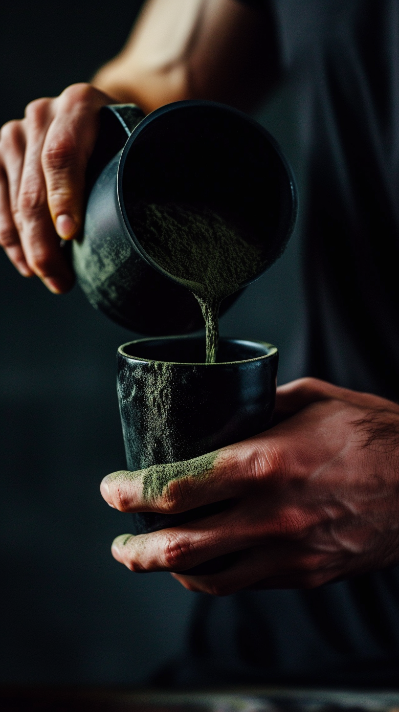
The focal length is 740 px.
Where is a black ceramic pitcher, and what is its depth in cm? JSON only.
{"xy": [183, 176], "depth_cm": 38.4}
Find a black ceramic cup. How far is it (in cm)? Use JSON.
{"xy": [190, 404], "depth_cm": 34.2}
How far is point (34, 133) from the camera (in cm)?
44.0
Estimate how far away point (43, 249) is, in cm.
43.3
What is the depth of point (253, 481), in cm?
35.2
